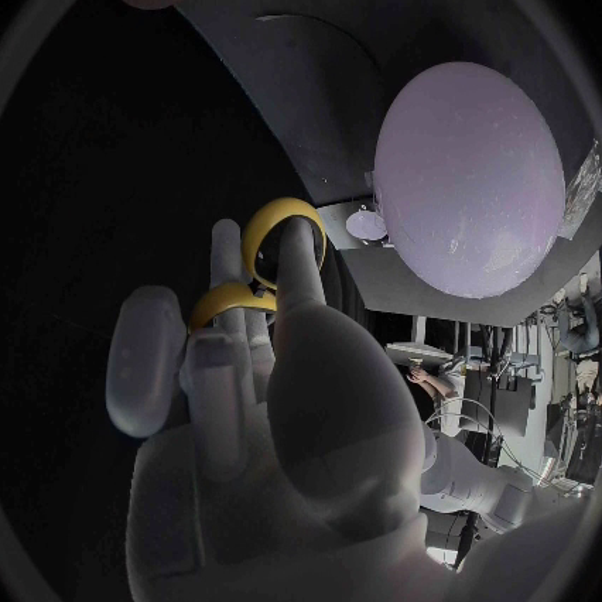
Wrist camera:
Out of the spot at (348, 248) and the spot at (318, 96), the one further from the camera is the spot at (348, 248).
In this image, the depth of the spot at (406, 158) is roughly 11 centimetres.
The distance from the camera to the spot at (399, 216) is 13 centimetres.
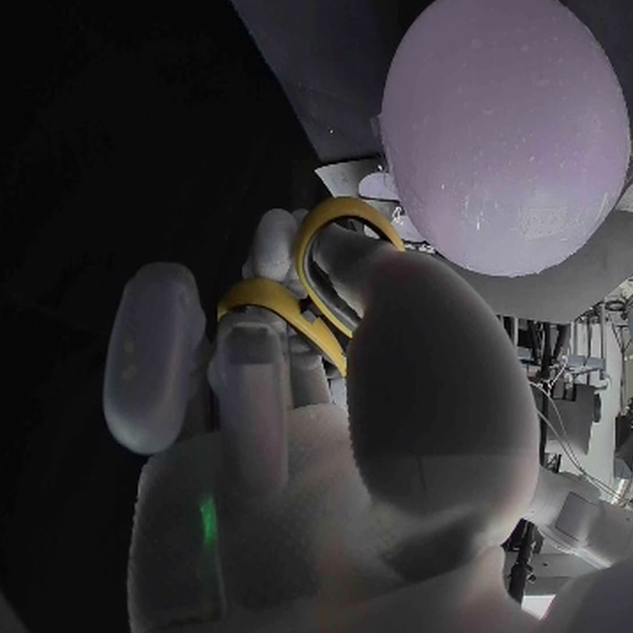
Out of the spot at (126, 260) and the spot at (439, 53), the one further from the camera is the spot at (126, 260).
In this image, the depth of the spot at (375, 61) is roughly 17 centimetres.
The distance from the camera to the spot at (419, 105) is 10 centimetres.
